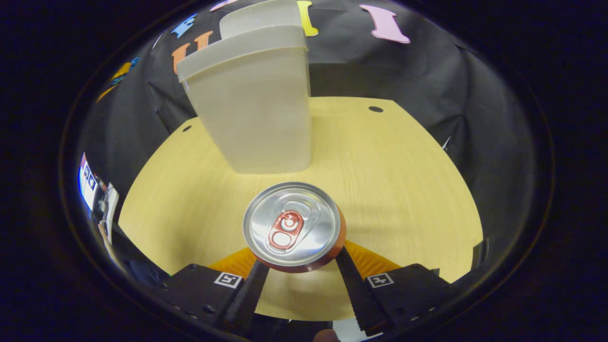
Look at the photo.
- nearest to cam (the pop can @ [291, 228]|the spot at [357, 195]): the pop can @ [291, 228]
- the pop can @ [291, 228]–the spot at [409, 182] distance: 26.3 centimeters
- 3D dist the spot at [312, 92] to the spot at [357, 195]: 54.5 centimeters
- d(the spot at [339, 127], the spot at [299, 288]): 41.3 centimeters
- distance camera to the spot at [299, 288]: 15.0 centimeters
- the spot at [339, 127] distance from viewpoint: 38.7 centimeters
